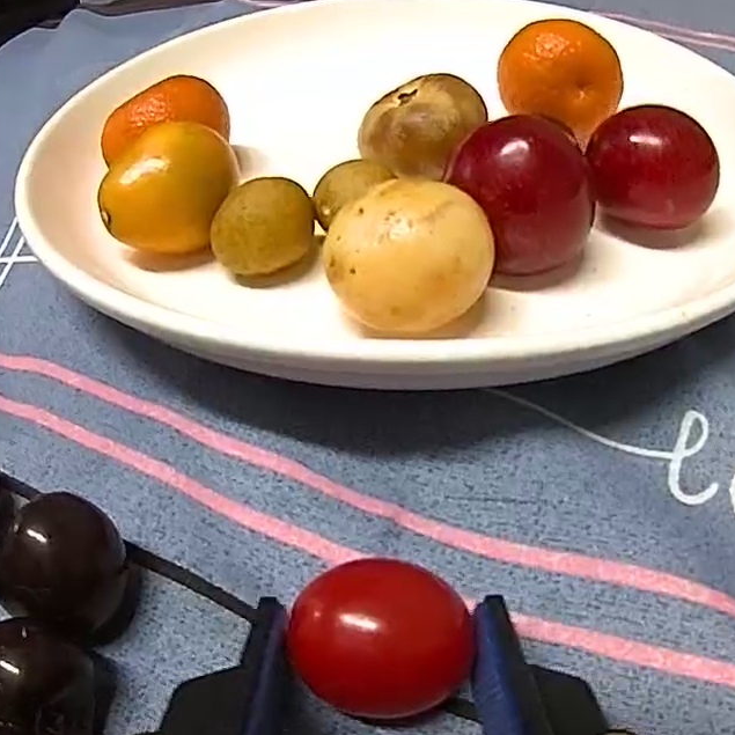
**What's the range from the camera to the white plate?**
27.7 cm

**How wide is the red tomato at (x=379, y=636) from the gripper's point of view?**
3.0 cm

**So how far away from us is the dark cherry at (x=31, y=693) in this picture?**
10.1 cm

